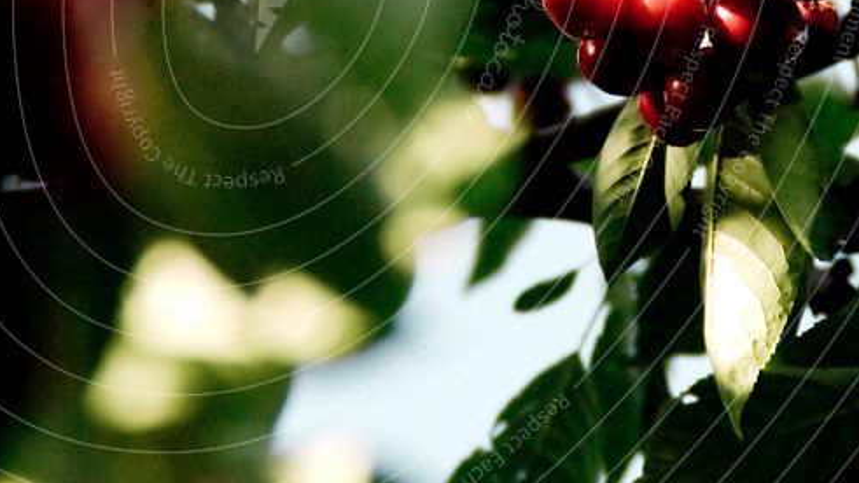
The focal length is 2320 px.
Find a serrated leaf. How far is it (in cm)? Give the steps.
Location: (744, 270)
Edges: (737, 427), (744, 123)
Apparent span = sqrt((744 - 737)^2 + (427 - 123)^2) = 304 px
Physical span ≈ 7.4 cm
Distance = focal length * physical span / apparent span = 2320 * 7.4 / 304 = 56.5 cm
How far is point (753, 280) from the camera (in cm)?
56.0
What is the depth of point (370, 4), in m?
0.702
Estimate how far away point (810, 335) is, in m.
0.683
